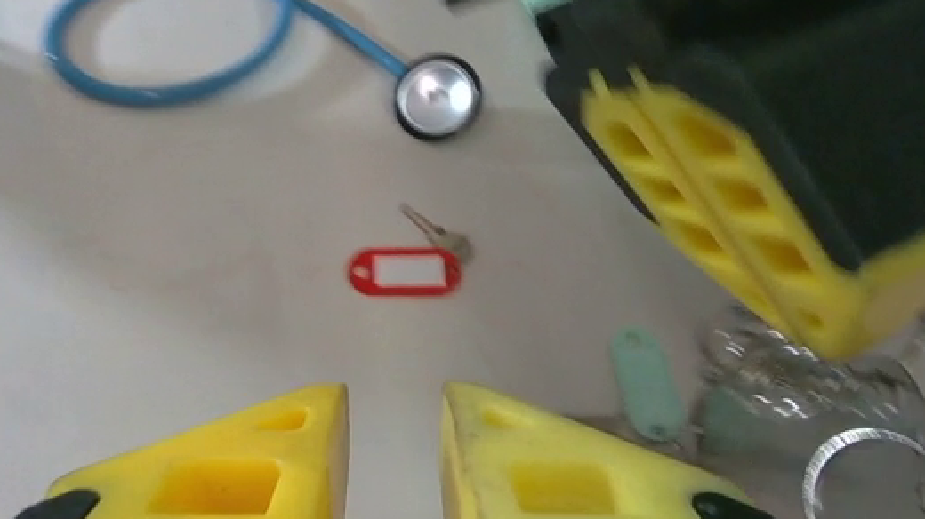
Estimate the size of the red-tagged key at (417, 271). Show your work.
Real size ≈ 4.9 cm
Edge pixels: (349, 271), (461, 271)
Size in pixels = 461 - 349 = 112 px
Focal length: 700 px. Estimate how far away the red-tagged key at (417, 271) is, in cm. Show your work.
Distance = focal length × real size / size in pixels = 700 × 4.9 / 112 = 30.6 cm
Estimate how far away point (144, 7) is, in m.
0.390
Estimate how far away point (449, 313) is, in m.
0.295
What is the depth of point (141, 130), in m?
0.336
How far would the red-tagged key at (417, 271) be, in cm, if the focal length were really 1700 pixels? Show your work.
Distance = focal length × real size / size in pixels = 1700 × 4.9 / 112 = 74.4 cm
